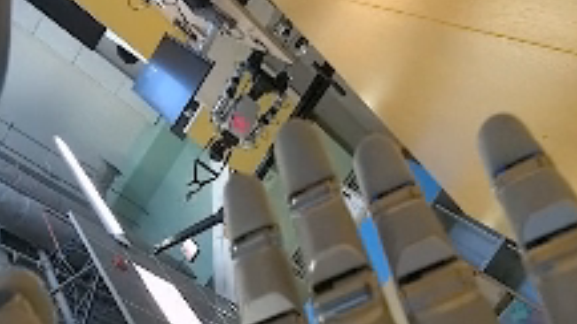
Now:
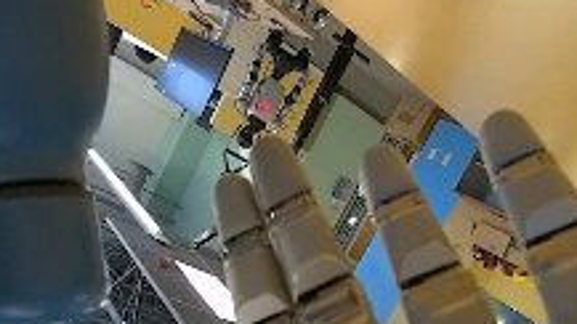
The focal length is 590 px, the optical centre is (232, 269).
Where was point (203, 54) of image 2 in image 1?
[184, 63]
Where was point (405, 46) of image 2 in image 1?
[379, 84]
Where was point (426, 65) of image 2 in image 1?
[397, 104]
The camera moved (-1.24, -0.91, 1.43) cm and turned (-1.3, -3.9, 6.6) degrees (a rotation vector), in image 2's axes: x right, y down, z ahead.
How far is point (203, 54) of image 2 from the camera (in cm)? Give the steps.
In image 1: (184, 63)
Lens distortion: small, but non-square pixels can throw off triangulation
Depth ≈ 471.4 cm
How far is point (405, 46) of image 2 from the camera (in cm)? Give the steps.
In image 1: (379, 84)
Lens distortion: small, but non-square pixels can throw off triangulation
Depth ≈ 111.2 cm
